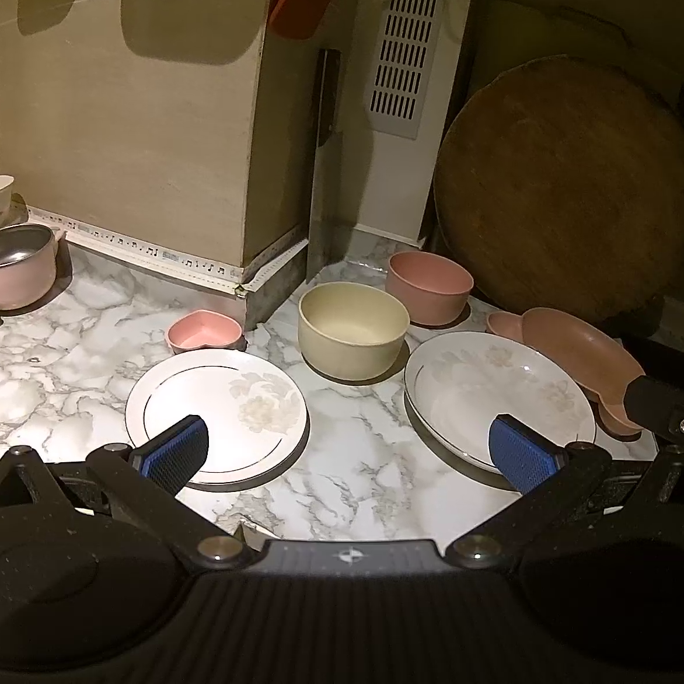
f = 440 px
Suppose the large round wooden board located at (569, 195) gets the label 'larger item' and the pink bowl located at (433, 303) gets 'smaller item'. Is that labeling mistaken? no
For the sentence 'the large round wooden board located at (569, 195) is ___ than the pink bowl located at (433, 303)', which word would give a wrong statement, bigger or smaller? smaller
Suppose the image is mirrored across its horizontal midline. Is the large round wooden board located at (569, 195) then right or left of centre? right
